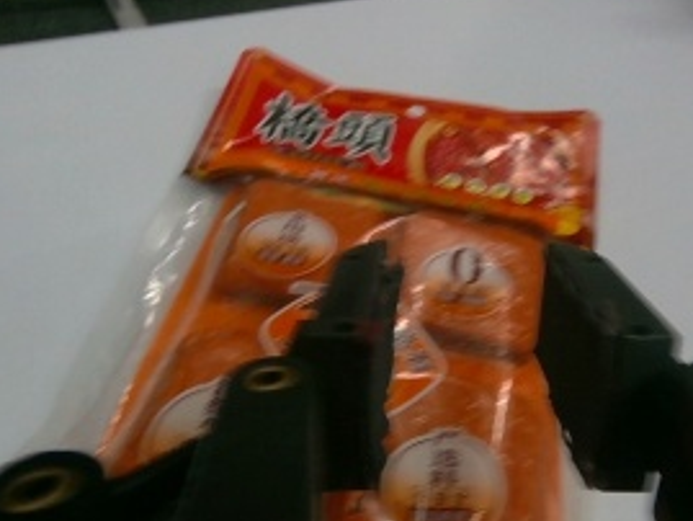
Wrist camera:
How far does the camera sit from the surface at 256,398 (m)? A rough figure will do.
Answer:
Approx. 0.07 metres.
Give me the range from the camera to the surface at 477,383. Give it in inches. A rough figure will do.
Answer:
Approx. 7 inches.
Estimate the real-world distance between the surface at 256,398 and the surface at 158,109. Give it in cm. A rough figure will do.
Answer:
Approx. 25 centimetres.
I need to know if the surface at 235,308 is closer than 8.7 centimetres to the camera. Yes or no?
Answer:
No.
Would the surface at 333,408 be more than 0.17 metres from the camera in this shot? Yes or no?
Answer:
No.
